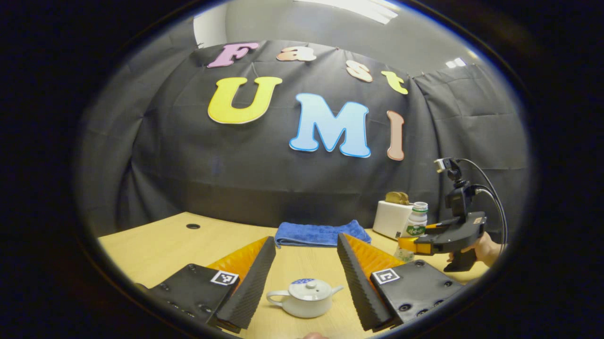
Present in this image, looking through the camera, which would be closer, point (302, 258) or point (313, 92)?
point (302, 258)

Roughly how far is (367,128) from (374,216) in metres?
0.513

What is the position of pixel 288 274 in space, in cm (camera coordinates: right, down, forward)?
(-3.6, 28.1, 29.0)

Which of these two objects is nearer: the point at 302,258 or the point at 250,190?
the point at 302,258

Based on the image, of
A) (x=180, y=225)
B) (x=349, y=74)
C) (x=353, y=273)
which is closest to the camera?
(x=353, y=273)

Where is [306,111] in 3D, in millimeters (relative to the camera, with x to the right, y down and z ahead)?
(19, -336, 664)

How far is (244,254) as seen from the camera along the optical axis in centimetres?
10.3

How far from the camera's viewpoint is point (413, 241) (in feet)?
0.854

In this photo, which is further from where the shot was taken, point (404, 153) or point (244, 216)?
point (404, 153)

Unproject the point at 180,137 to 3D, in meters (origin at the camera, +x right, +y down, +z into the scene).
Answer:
(-0.618, -0.205, 0.559)

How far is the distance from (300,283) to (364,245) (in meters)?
0.156

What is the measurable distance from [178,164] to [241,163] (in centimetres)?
35.0

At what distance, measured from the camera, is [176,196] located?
0.566 metres

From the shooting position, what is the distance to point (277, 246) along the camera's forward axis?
441 mm

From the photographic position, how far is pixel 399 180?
71.0 centimetres

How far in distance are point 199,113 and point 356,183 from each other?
0.888 meters

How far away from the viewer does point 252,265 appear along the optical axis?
88 millimetres

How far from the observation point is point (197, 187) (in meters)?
0.582

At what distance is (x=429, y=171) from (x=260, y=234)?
3.378 feet

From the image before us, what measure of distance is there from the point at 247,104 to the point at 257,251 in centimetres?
74.6

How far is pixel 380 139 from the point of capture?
706mm

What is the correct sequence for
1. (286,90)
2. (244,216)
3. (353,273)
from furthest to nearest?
(286,90) > (244,216) > (353,273)

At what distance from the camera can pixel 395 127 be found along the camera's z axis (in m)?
0.736
